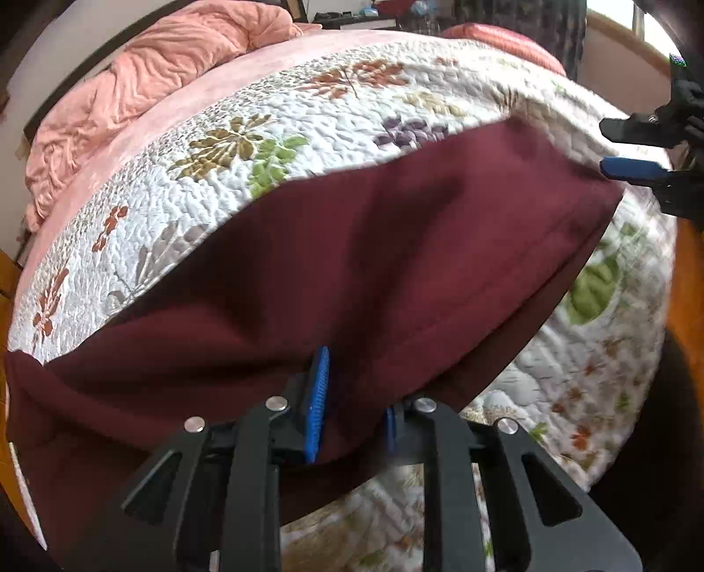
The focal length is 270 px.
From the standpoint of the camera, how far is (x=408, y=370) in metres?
0.103

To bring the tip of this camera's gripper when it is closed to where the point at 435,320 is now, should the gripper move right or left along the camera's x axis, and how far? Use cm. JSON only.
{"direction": "right", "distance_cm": 3.6}

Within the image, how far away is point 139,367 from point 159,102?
1.045m

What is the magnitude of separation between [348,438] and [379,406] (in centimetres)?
2.0

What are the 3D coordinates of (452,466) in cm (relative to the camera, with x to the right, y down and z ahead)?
(2.4, 4.3, 5.2)

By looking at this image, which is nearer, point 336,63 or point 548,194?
point 548,194

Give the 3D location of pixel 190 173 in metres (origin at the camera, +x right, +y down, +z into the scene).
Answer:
(-0.179, -0.126, 0.241)

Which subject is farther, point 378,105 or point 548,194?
point 378,105

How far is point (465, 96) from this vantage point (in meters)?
0.247

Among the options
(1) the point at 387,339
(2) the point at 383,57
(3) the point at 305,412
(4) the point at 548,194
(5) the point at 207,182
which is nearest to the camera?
(3) the point at 305,412

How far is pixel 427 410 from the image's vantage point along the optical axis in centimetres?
7.6

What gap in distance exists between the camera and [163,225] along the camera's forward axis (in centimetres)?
20.2

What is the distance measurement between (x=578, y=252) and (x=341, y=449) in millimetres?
177

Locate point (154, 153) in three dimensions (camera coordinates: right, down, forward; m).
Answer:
(-0.321, -0.217, 0.310)

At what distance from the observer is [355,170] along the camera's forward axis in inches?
6.75

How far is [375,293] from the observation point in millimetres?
127

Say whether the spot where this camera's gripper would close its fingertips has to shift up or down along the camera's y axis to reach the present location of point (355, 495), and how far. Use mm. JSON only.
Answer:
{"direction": "down", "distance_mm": 55}

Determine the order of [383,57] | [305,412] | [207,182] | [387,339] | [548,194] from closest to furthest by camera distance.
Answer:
1. [305,412]
2. [387,339]
3. [548,194]
4. [207,182]
5. [383,57]

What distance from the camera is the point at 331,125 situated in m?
0.238

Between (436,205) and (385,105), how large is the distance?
184mm

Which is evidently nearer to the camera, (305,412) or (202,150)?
(305,412)

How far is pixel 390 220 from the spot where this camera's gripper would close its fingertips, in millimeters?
77

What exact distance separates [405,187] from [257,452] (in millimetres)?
156

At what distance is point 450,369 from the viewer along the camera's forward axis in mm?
111

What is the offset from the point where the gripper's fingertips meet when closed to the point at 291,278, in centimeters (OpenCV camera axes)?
(-3.0, -4.0, 0.3)

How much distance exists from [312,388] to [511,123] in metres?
0.288

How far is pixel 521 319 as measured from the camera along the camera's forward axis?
117 mm
